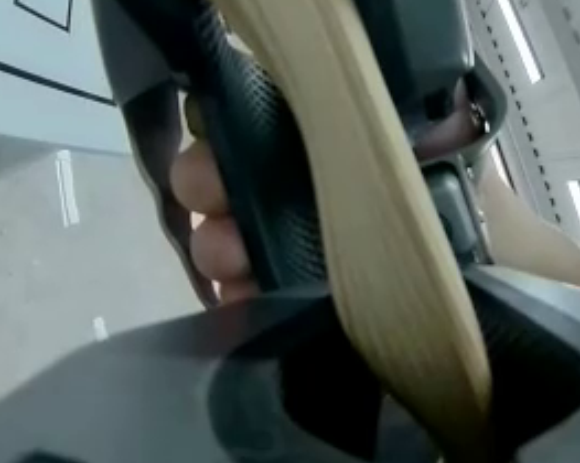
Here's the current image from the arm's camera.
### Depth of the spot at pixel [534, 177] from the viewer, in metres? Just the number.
3.321

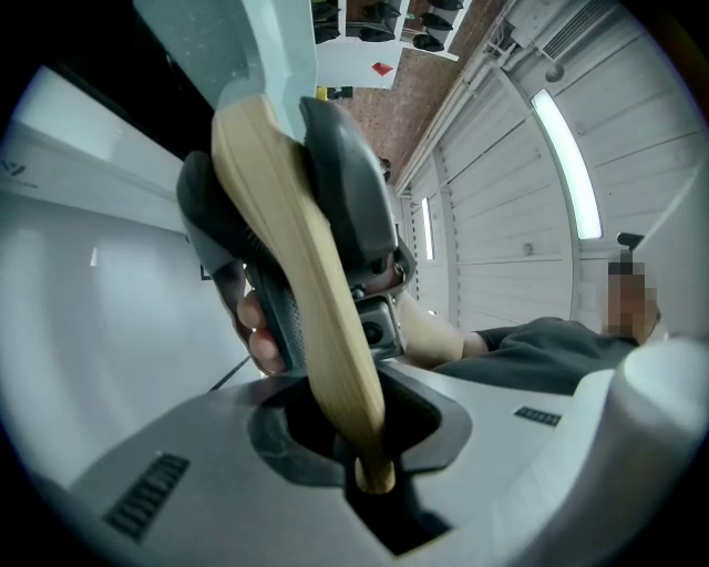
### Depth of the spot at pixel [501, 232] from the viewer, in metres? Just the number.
1.646

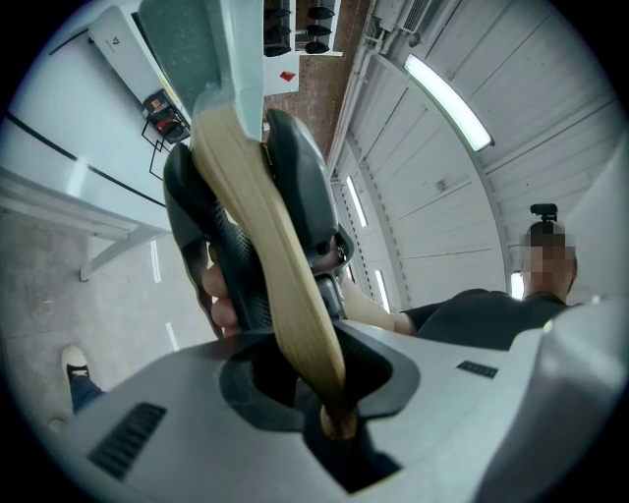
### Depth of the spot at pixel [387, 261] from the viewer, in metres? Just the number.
2.882

